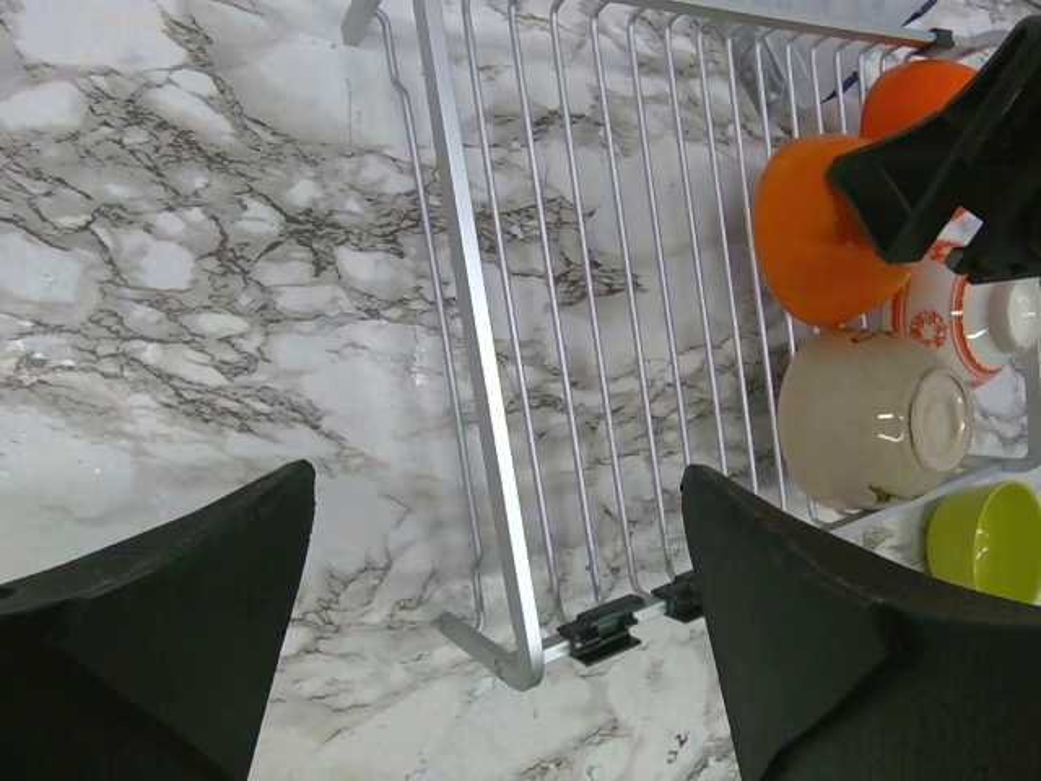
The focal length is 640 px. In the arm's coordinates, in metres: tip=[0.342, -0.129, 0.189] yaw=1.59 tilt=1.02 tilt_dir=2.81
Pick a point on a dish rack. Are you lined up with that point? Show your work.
Dish rack: pixel (648, 365)
Where the gripper would land, going straight down: (332, 456)
Offset right in the image ≈ 0.188 m
Offset up in the image ≈ 0.051 m
Image right, in the arm's axes = (cos(yaw), sin(yaw)) = (cos(1.59), sin(1.59)) = (-0.019, 1.000)
Image up, in the arm's axes = (-sin(yaw), cos(yaw)) = (-1.000, -0.019)
Move = offset right * image right + offset up * image up = 0.188 * (-0.019, 1.000) + 0.051 * (-1.000, -0.019) = (-0.055, 0.187) m
Target = tip + move = (0.342, -0.129) + (-0.055, 0.187) = (0.287, 0.058) m
Distance to move = sqrt((-0.055)^2 + 0.187^2) = 0.195 m
Lined up (within 0.02 m)? 0.195 >= 0.02, so no
